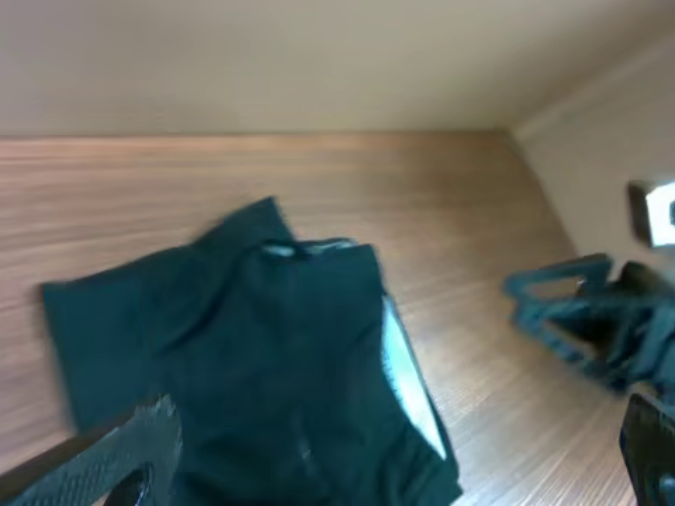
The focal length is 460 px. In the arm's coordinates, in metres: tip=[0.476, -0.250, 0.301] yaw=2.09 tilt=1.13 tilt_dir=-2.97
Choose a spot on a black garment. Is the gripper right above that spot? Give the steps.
Black garment: at (229, 325)
Spot straight below the gripper: (135, 495)
Gap right in the picture ≈ 0.035 m
Gap up in the picture ≈ 0.132 m
Picture right, in the arm's axes = (cos(yaw), sin(yaw)) = (cos(2.09), sin(2.09)) = (-0.496, 0.868)
Picture up, in the arm's axes = (-sin(yaw), cos(yaw)) = (-0.868, -0.496)
Move = gap right × picture right + gap up × picture up = 0.035 × (-0.496, 0.868) + 0.132 × (-0.868, -0.496) = (-0.132, -0.035) m
New position = tip + move = (0.476, -0.250) + (-0.132, -0.035) = (0.344, -0.285) m
Length of the move = √((-0.132)² + (-0.035)²) = 0.137 m
Lined up (within 0.02 m)? 0.137 ≥ 0.02, so no
